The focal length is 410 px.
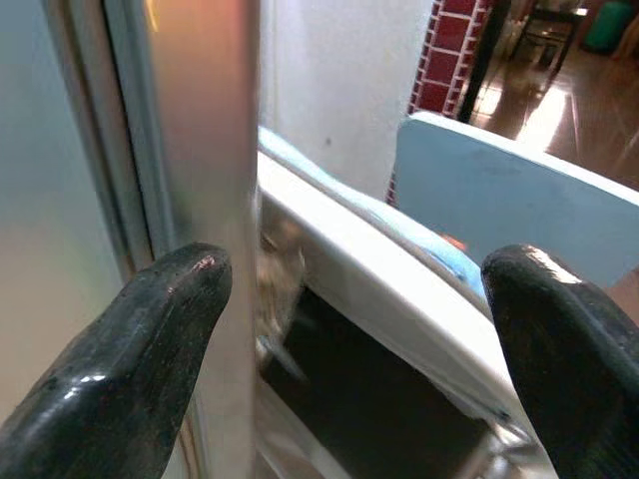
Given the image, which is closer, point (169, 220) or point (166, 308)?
point (166, 308)

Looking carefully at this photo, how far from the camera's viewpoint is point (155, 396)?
0.066 m

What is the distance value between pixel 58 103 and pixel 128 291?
4.5 centimetres

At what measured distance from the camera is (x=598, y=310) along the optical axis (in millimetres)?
67

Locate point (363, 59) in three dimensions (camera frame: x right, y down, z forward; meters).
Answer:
(0.078, -0.308, 0.692)

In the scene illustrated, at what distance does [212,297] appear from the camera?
0.088 m

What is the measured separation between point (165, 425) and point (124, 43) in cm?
7.3

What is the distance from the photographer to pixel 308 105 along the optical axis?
2.598 ft

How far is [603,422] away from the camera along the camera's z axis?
62mm

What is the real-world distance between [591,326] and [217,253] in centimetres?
7.4

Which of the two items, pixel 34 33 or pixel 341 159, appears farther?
pixel 341 159

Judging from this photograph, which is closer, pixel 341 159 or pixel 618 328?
pixel 618 328

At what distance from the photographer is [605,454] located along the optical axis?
6.3 cm

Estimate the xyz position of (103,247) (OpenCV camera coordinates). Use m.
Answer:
(-0.059, 0.003, 0.110)

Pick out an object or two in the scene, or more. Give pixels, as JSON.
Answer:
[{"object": "white crate", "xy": [379, 280]}]

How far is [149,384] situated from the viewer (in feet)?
0.208

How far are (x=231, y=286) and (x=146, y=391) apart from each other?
38 mm

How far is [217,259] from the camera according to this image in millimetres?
91
